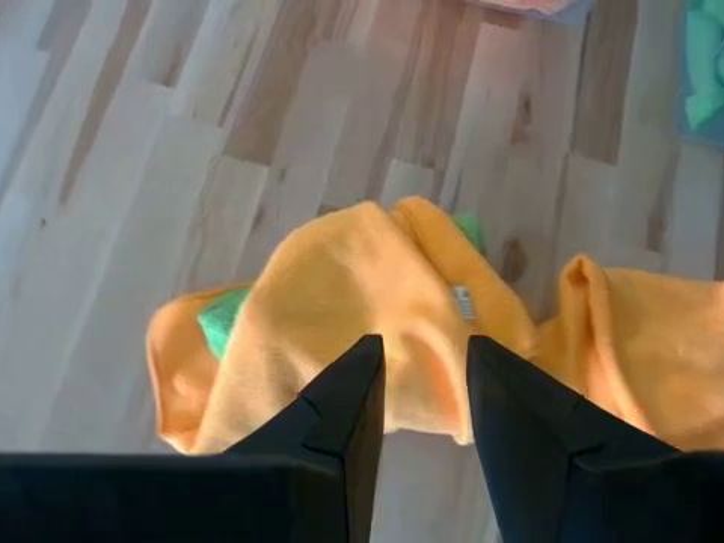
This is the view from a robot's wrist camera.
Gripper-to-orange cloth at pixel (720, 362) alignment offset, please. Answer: 21.8 centimetres to the right, then 11.4 centimetres down
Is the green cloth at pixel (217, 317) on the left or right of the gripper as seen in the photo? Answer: left
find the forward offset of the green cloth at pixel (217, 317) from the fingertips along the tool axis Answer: 19.5 centimetres
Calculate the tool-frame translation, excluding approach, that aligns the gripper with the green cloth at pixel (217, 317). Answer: 12.1 centimetres to the left, then 7.9 centimetres down
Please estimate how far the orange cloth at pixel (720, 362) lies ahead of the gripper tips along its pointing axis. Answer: 19.6 centimetres
